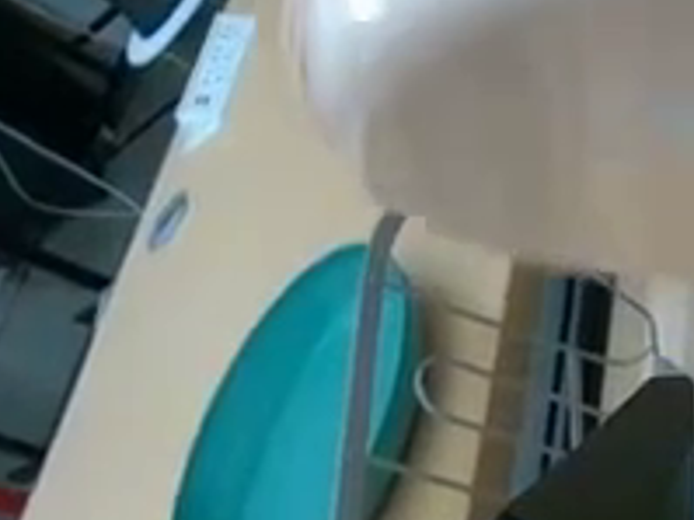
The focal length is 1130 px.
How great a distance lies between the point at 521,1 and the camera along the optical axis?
13.3 cm

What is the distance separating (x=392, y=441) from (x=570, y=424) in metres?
0.137

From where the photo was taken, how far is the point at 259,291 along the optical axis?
3.196ft

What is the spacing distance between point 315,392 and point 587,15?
0.678 metres

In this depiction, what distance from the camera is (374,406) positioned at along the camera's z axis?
670 mm

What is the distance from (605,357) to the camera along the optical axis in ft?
1.756

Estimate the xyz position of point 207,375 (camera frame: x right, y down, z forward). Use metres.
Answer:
(-0.106, 0.094, 0.986)

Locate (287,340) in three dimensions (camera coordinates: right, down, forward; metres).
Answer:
(-0.037, 0.057, 0.840)

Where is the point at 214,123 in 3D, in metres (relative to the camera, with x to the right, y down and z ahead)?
(-0.136, -0.150, 1.326)

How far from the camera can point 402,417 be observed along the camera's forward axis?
2.160 ft

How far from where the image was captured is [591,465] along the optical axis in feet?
0.272

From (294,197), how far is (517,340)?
0.429m

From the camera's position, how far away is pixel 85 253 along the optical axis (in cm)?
392.8

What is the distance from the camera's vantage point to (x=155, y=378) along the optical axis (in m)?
1.088

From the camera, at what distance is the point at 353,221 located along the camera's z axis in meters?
0.885

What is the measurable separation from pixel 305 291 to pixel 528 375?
270 mm
